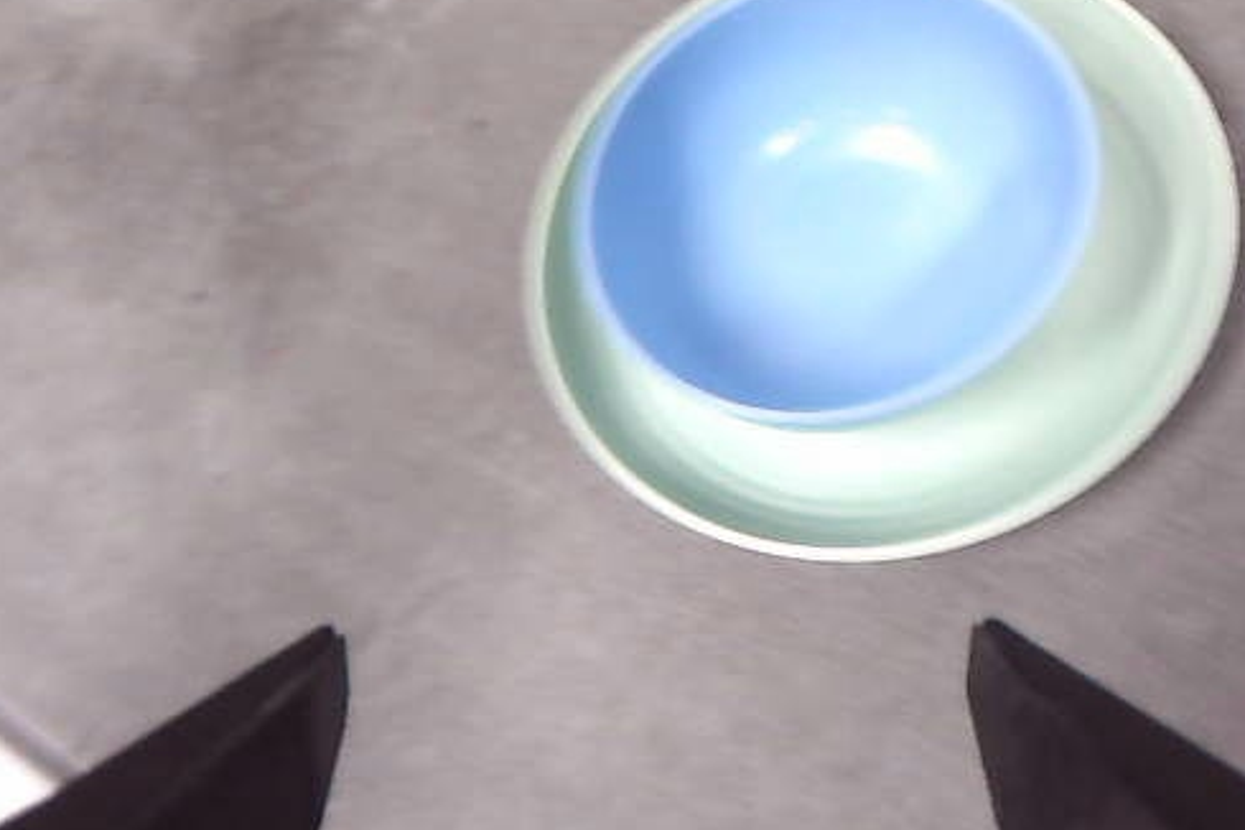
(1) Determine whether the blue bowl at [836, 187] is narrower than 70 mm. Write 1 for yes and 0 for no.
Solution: 0
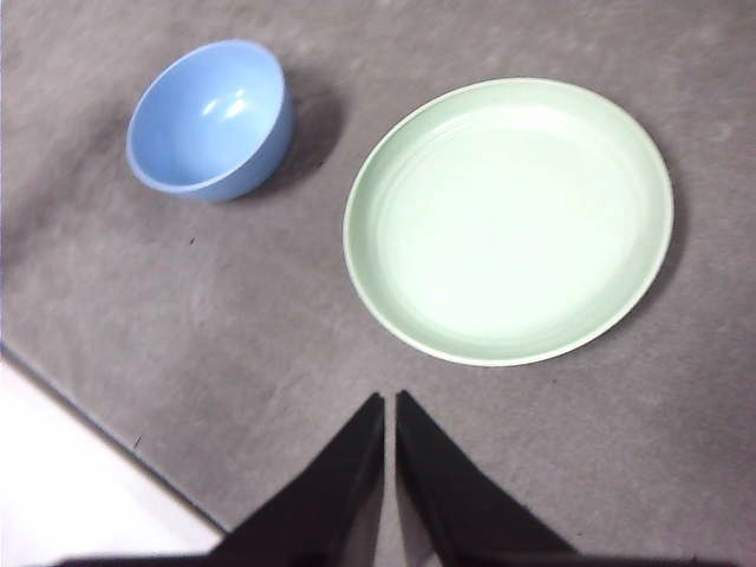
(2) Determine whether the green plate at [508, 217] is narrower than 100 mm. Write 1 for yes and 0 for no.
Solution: 0
